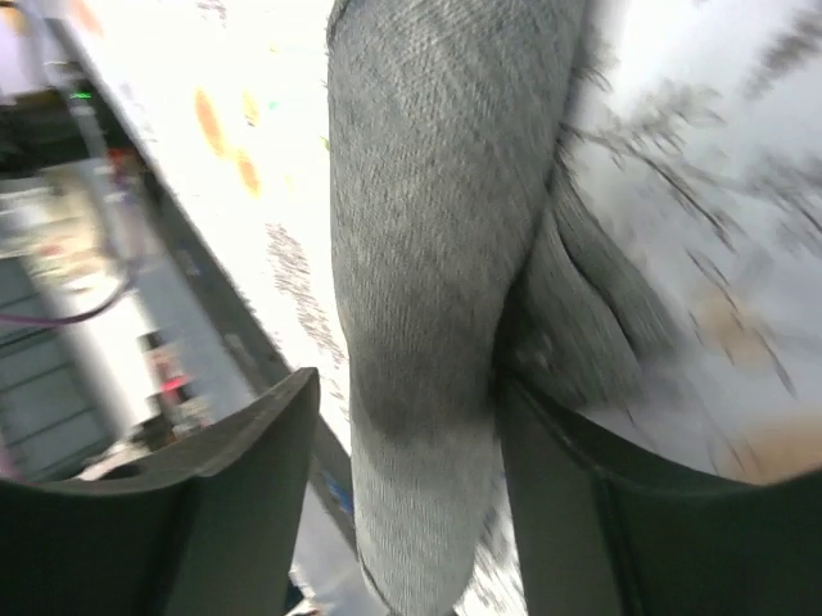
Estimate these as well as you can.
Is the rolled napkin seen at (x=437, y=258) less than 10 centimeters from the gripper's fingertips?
yes
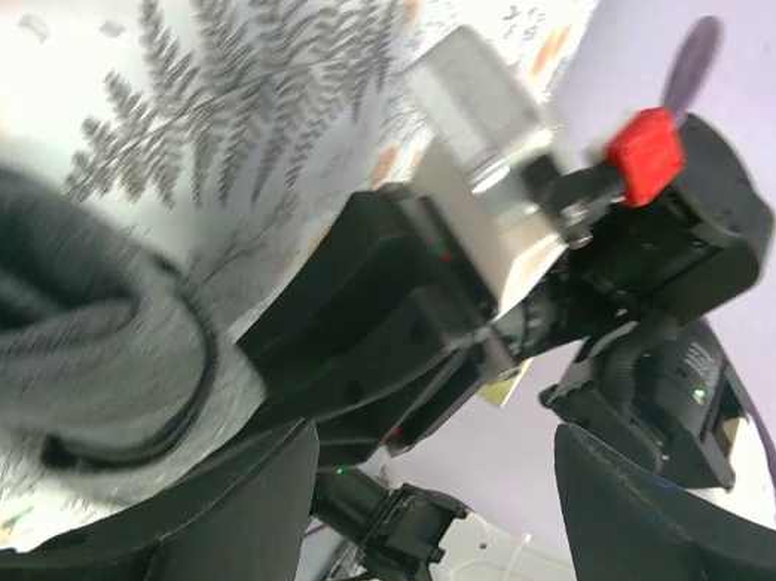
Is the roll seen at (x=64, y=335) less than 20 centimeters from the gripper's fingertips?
yes
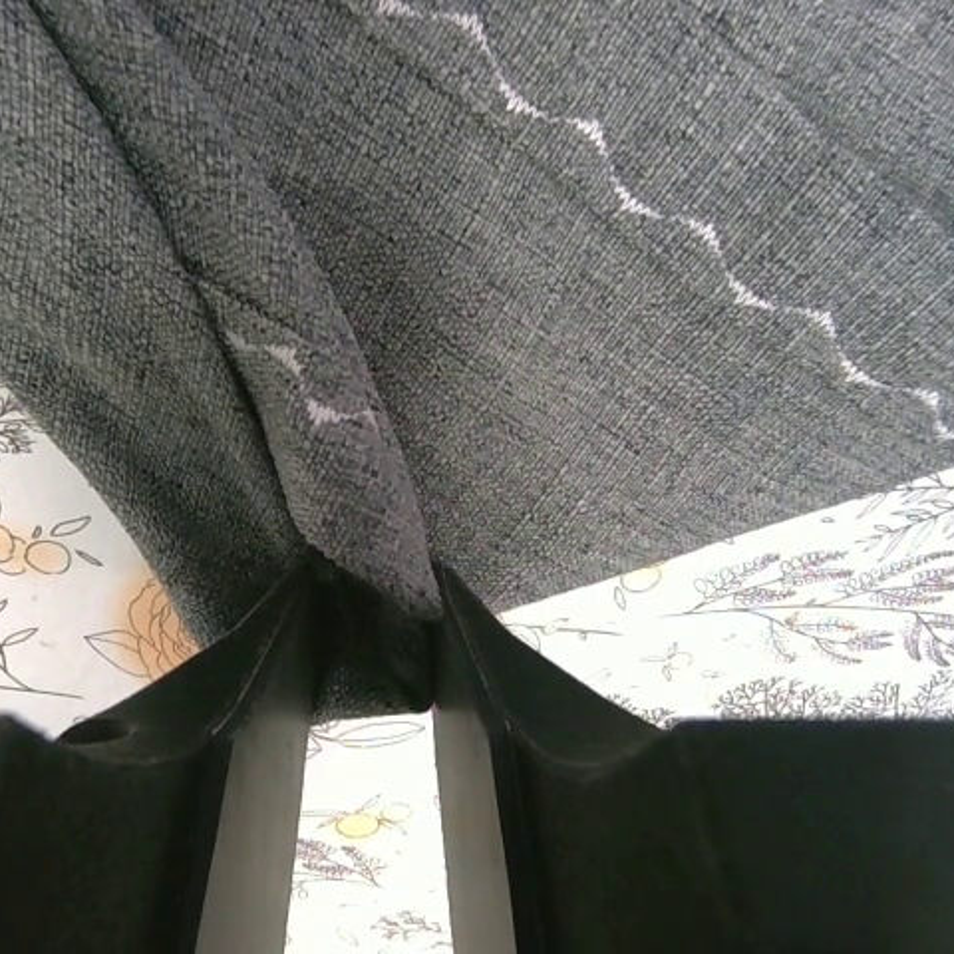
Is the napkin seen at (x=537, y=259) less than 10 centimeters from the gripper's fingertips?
yes
